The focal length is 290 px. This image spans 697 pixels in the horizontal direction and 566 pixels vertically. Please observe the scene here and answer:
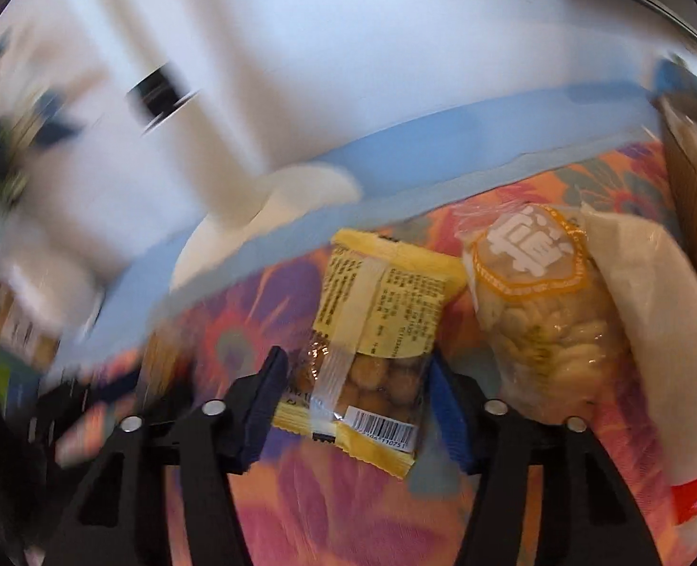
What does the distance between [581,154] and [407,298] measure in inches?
7.57

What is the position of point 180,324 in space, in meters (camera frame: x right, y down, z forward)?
(-0.098, 0.025, 0.153)

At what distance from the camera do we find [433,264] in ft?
0.396

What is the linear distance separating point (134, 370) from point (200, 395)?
69 millimetres

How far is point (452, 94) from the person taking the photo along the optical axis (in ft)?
0.787

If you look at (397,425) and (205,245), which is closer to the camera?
(397,425)

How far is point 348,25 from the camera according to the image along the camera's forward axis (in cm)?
17.5

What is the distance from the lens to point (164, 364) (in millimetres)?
146

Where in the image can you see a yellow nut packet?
[374,336]

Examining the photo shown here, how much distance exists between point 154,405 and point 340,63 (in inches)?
11.15

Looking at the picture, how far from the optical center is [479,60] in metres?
0.212

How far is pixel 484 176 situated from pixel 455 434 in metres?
0.160

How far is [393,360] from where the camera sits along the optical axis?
0.106m

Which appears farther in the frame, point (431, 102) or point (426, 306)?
point (431, 102)

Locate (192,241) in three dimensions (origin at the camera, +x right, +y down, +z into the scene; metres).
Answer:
(-0.132, -0.034, 0.224)

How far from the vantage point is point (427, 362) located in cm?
10.6

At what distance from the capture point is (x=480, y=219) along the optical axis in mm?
147

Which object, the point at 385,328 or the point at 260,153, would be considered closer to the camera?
the point at 385,328
